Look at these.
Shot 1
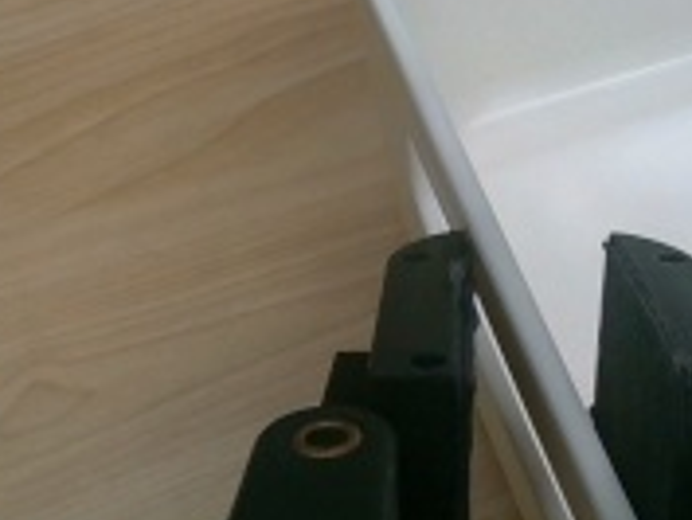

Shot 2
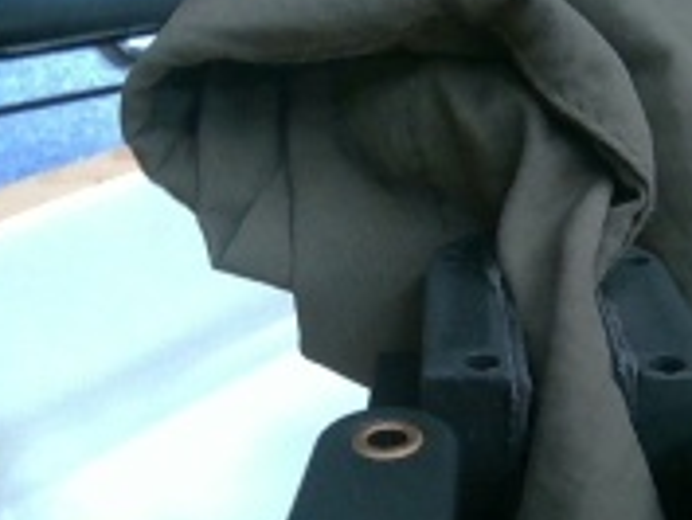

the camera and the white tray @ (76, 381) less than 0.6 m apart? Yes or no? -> Yes
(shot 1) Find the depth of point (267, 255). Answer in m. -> Point (267, 255) sits about 0.200 m away.
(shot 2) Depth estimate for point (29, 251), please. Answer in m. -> Roughly 0.286 m from the viewpoint.
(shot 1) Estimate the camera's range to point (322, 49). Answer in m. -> 0.232 m, roughly.
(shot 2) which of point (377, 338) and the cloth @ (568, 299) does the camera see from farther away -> The farther one is point (377, 338).
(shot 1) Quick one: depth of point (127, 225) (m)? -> Depth: 0.210 m.
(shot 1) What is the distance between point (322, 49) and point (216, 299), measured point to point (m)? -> Around 0.078 m.
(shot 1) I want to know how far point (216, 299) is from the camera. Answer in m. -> 0.196 m or so.
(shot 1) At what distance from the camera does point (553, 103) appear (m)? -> Looks like 0.213 m.
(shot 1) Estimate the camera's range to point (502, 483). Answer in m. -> Estimated at 0.165 m.
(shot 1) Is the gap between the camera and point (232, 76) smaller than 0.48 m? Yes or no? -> Yes
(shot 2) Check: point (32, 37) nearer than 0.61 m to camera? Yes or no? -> No
